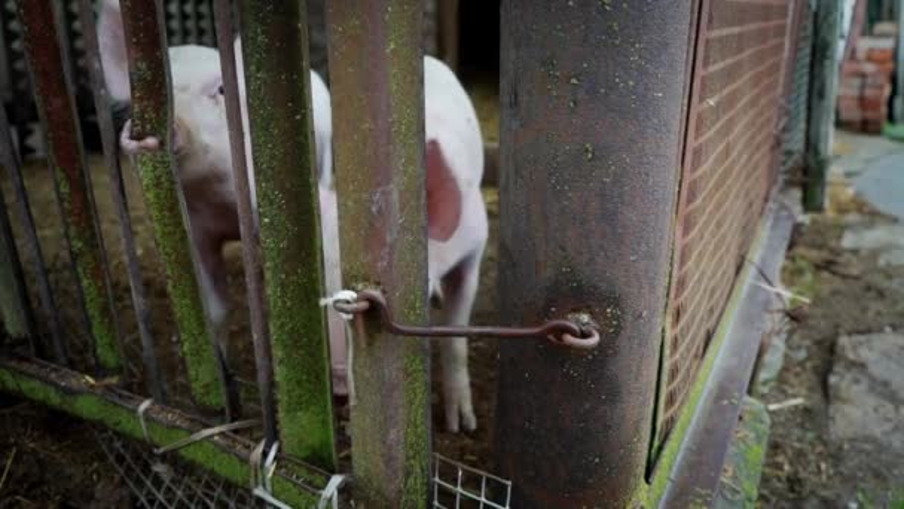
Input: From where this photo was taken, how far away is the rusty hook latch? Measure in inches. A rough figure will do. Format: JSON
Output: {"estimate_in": 31}
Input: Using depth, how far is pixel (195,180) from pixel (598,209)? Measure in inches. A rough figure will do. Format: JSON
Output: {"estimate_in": 20}
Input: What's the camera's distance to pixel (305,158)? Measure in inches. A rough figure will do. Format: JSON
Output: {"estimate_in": 33}
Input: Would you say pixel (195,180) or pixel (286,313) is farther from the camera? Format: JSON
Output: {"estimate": "pixel (195,180)"}
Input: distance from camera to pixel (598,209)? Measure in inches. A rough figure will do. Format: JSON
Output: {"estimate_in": 31}
